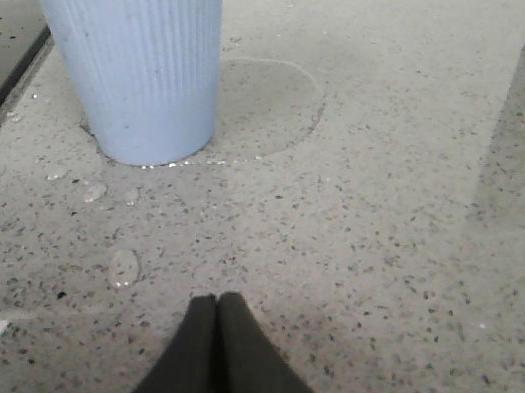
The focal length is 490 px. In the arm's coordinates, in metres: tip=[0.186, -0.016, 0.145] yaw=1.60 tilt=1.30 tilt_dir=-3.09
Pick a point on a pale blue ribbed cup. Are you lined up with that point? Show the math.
Pale blue ribbed cup: pixel (132, 60)
Where the gripper would land if lowered vertically: (233, 383)
Offset right in the image ≈ -0.027 m
Offset up in the image ≈ 0.099 m
Image right, in the arm's axes = (cos(yaw), sin(yaw)) = (cos(1.60), sin(1.60)) = (-0.029, 1.000)
Image up, in the arm's axes = (-sin(yaw), cos(yaw)) = (-1.000, -0.029)
Move = offset right × image right + offset up × image up = -0.027 × (-0.029, 1.000) + 0.099 × (-1.000, -0.029) = (-0.098, -0.030) m
New position = tip + move = (0.186, -0.016) + (-0.098, -0.030) = (0.088, -0.046) m
Length of the move = √((-0.098)² + (-0.030)²) = 0.102 m
Lined up (within 0.02 m)? 0.102 ≥ 0.02, so no
